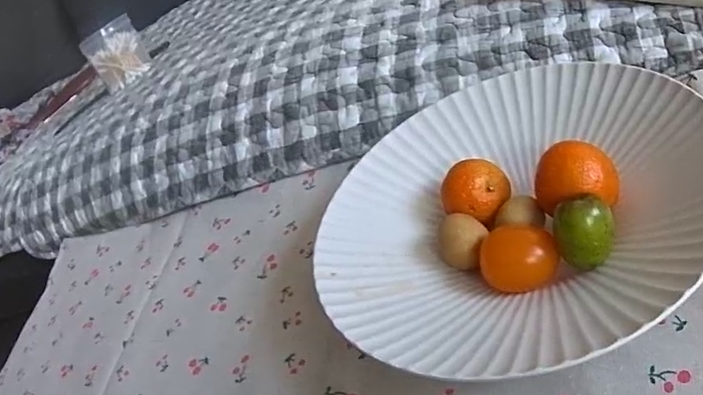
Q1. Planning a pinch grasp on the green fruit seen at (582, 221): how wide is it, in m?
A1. 0.027 metres

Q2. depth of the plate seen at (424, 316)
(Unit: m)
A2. 0.281 metres

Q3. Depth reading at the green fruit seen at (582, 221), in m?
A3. 0.261 metres

